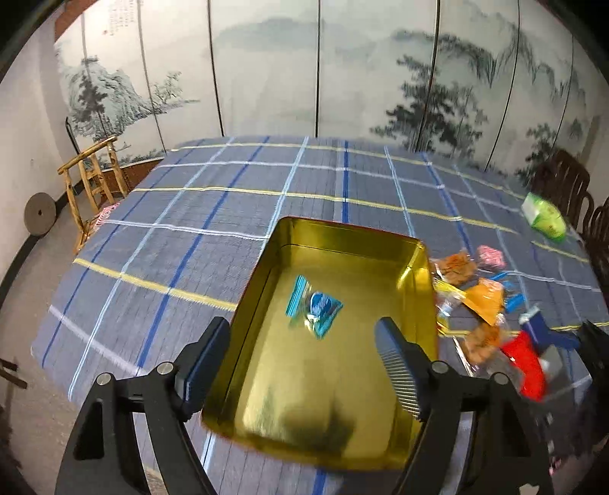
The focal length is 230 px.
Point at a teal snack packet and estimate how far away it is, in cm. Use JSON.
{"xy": [314, 312], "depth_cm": 23.0}
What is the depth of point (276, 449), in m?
0.140
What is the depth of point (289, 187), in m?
0.400
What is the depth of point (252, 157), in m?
0.491
